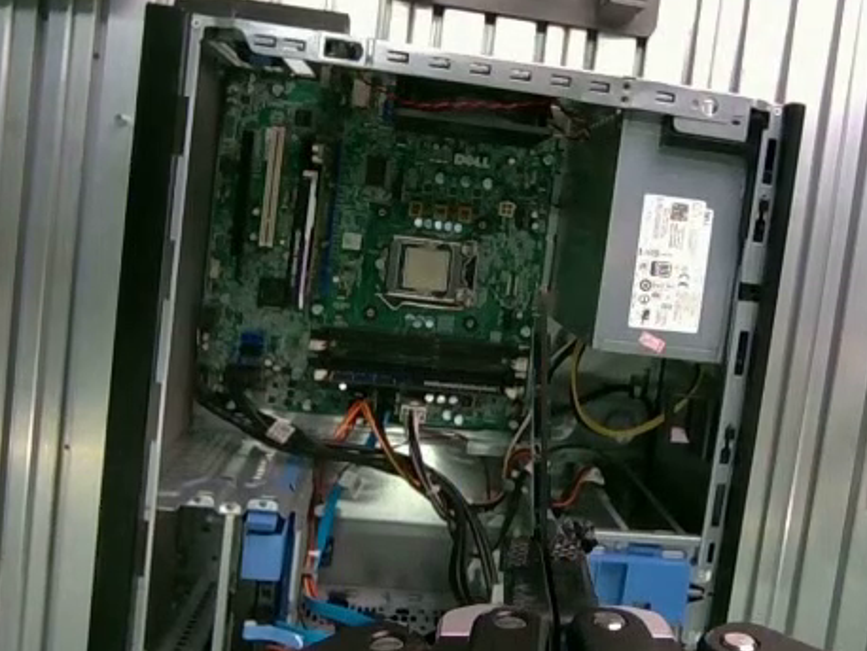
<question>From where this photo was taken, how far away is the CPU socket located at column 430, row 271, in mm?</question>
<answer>Approximately 557 millimetres</answer>
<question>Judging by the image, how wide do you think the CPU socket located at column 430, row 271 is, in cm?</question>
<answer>Approximately 6.4 centimetres</answer>
